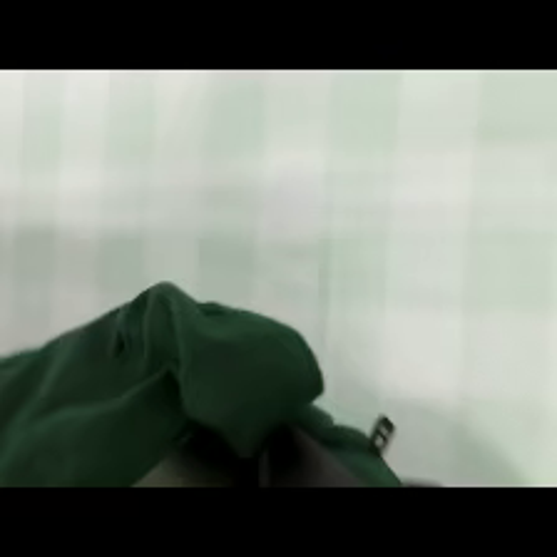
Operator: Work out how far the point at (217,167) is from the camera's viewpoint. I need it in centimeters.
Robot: About 35.2 cm.
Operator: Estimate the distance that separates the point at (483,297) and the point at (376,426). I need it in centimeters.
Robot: About 8.7 cm apart.
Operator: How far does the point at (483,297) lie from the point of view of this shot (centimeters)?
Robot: Approximately 28.4 cm.
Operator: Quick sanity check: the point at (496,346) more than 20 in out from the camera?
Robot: no
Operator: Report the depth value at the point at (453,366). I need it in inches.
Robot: Maybe 11.4 in.
